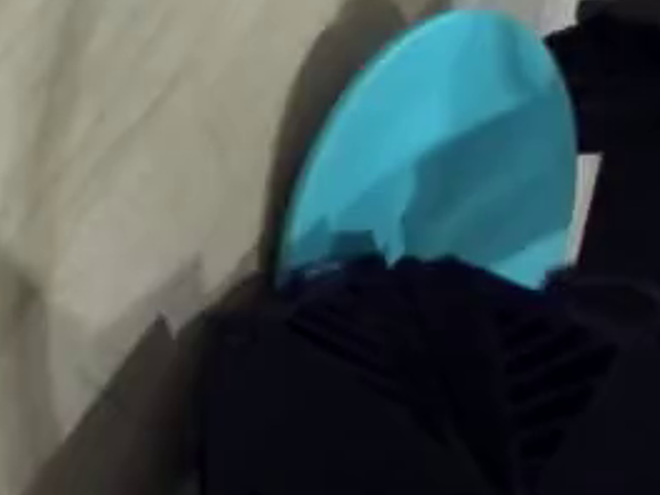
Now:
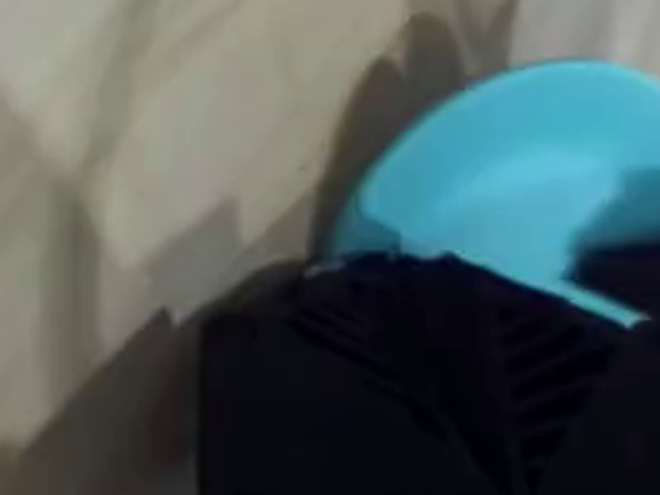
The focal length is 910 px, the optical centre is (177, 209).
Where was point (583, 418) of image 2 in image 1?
on the gripper
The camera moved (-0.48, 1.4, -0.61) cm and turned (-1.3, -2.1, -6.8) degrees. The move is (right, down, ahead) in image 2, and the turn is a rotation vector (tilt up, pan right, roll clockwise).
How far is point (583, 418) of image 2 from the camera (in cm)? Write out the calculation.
Match in image 1: it moves with the camera, so can't triangulate
Depth by eye ≈ 14.3 cm
